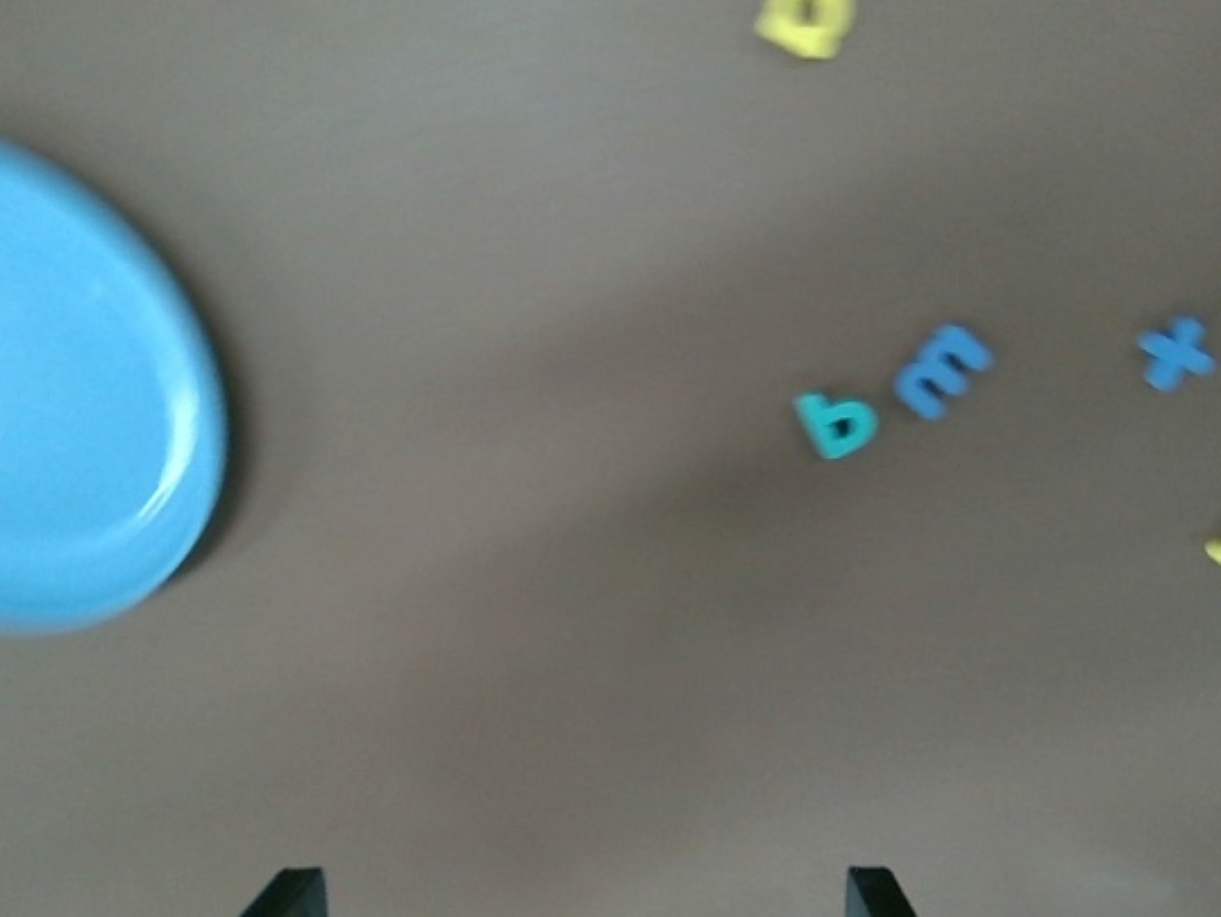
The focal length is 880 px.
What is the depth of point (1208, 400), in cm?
38.6
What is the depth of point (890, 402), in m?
0.382
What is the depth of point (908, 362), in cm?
37.5
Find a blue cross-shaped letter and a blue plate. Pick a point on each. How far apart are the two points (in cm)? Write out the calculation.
Blue cross-shaped letter: at (1179, 357), depth ≈ 37.4 cm
Blue plate: at (64, 380), depth ≈ 36.1 cm
Offset in the image plane ≈ 46.9 cm
Depth offset = 37.4 − 36.1 = 1.3 cm
Straight-line distance = √(offset in the image plane² + depth offset²) = √(46.9² + 1.3²) = 46.9 cm
